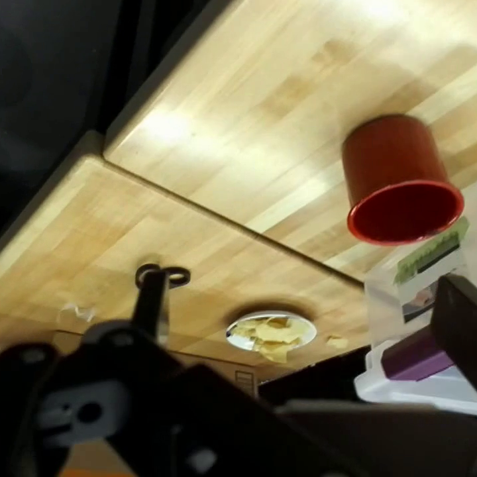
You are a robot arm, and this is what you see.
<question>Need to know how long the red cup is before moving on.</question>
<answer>115 millimeters.</answer>
